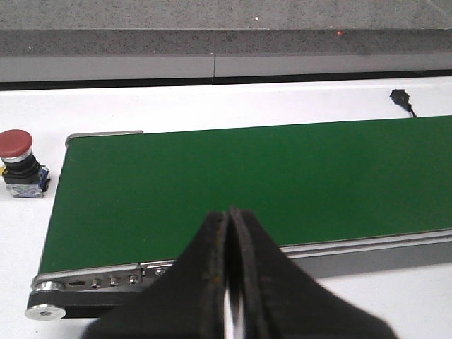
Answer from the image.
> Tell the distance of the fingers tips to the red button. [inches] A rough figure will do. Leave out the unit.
13
